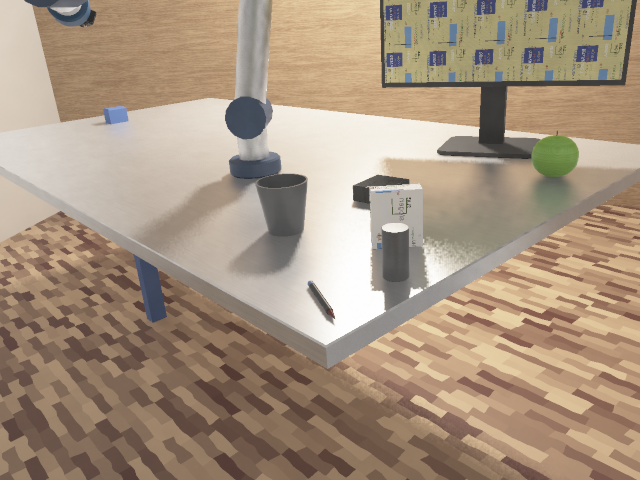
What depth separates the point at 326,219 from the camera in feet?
3.043

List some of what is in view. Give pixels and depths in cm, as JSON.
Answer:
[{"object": "cylinder", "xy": [395, 252], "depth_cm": 68.2}, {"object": "box", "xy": [397, 211], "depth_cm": 77.5}]

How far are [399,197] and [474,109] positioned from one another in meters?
2.686

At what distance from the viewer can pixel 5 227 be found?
3402 mm

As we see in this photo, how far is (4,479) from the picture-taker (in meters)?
1.560

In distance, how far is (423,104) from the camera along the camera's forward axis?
129.35 inches

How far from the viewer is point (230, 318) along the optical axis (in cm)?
232.1

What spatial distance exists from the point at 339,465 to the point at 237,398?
17.90 inches

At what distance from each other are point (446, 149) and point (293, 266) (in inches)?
26.15

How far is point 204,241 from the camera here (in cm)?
87.1

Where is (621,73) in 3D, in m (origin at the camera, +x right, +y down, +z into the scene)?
(0.618, -0.341, 1.131)

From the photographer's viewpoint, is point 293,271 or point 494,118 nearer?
point 293,271

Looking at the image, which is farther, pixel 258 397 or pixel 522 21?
pixel 258 397

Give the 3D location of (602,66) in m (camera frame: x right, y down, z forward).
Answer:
(0.584, -0.359, 1.141)

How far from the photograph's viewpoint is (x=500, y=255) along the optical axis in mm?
781

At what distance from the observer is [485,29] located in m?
1.210

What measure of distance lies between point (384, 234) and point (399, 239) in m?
0.020

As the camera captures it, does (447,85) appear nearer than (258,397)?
Yes
